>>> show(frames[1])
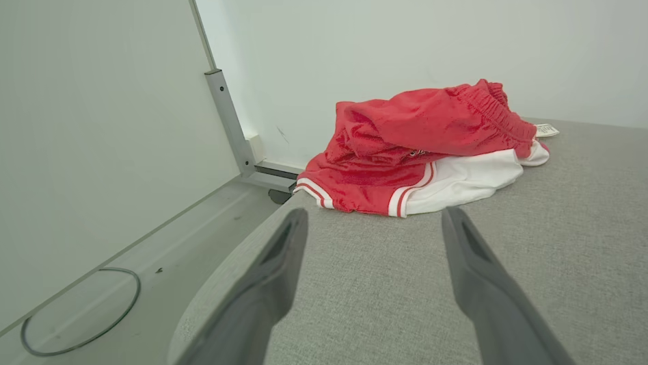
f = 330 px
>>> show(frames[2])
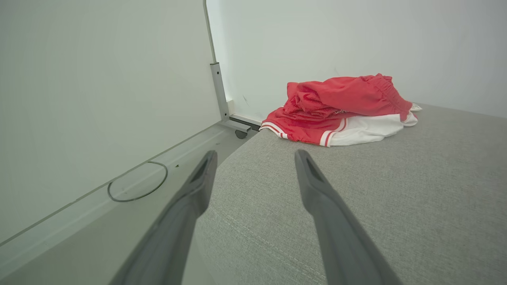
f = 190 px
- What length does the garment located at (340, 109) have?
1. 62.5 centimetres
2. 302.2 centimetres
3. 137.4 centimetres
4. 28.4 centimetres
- 4.
